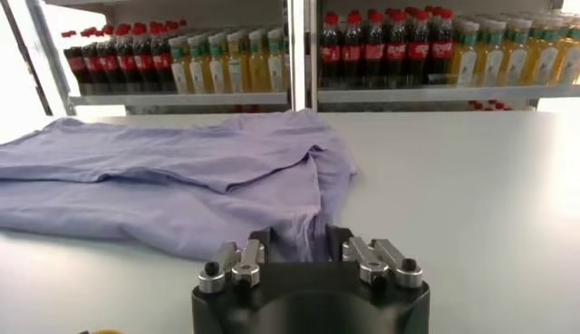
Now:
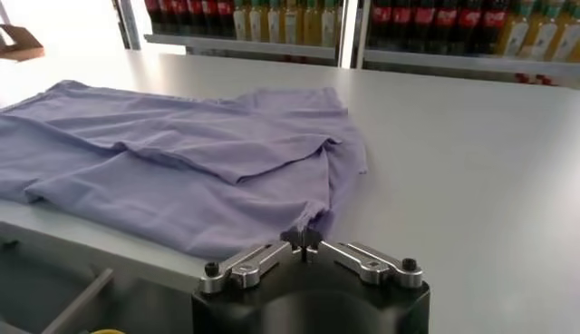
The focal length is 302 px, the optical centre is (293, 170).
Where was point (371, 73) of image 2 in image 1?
[331, 115]
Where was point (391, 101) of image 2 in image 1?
[365, 148]
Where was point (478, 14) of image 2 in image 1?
[426, 46]
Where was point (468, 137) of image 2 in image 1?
[479, 188]
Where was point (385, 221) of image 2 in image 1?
out of view
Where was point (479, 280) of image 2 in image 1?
out of view
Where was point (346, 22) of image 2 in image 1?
[294, 64]
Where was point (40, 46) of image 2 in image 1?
out of view
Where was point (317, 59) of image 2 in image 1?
[269, 105]
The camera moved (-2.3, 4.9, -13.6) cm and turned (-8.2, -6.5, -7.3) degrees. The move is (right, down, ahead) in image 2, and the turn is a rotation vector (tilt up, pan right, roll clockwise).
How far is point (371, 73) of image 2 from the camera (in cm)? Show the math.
Match in image 1: (331, 115)
Lens distortion: small
Without the rotation = (331, 115) rotated by (8.2, 6.5, 7.3) degrees = (379, 75)
Parallax in x = 379 − 371 = 8 px, too small to triangulate
Depth by eye ≈ 64.6 cm
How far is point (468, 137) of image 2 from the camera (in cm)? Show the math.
Match in image 1: (479, 188)
Lens distortion: small
Without the rotation = (479, 188) rotated by (8.2, 6.5, 7.3) degrees = (528, 172)
Parallax in x = 528 − 468 = 60 px
Pixels from centre = 528 − 293 = 235 px
Depth = (focal length × move right − pixels from centre × move ahead) / parallax = (302 × (-2.3) − 235 × (-13.6)) / 60 = (-694.6 − (-3196)) / 60 = 2501.4 / 60 = 41.7 cm
